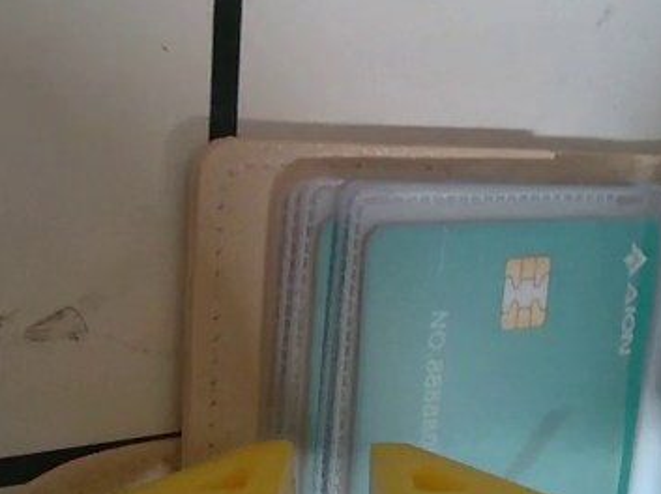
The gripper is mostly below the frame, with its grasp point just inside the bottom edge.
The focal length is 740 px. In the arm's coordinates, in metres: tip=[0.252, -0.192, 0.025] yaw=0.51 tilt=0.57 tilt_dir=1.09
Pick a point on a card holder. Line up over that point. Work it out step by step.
Card holder: at (223, 315)
Spot straight below the gripper: (299, 443)
Gap right in the image ≈ -0.009 m
Gap up in the image ≈ 0.019 m
Image right, in the arm's axes = (cos(yaw), sin(yaw)) = (cos(0.51), sin(0.51)) = (0.873, 0.488)
Image up, in the arm's axes = (-sin(yaw), cos(yaw)) = (-0.488, 0.873)
Move = gap right × image right + gap up × image up = -0.009 × (0.873, 0.488) + 0.019 × (-0.488, 0.873) = (-0.017, 0.012) m
Target = tip + move = (0.252, -0.192) + (-0.017, 0.012) = (0.235, -0.180) m
Length of the move = √((-0.017)² + 0.012²) = 0.021 m
Lined up before the move (within 0.02 m)? 0.021 ≥ 0.02, so no
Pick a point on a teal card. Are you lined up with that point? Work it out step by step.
Teal card: at (514, 352)
Spot straight below the gripper: (299, 443)
Gap right in the image ≈ 0.034 m
Gap up in the image ≈ 0.008 m
Image right, in the arm's axes = (cos(yaw), sin(yaw)) = (cos(0.51), sin(0.51)) = (0.873, 0.488)
Image up, in the arm's axes = (-sin(yaw), cos(yaw)) = (-0.488, 0.873)
Move = gap right × image right + gap up × image up = 0.034 × (0.873, 0.488) + 0.008 × (-0.488, 0.873) = (0.026, 0.024) m
Target = tip + move = (0.252, -0.192) + (0.026, 0.024) = (0.278, -0.168) m
Length of the move = √(0.026² + 0.024²) = 0.035 m
Lined up (within 0.02 m)? 0.035 ≥ 0.02, so no
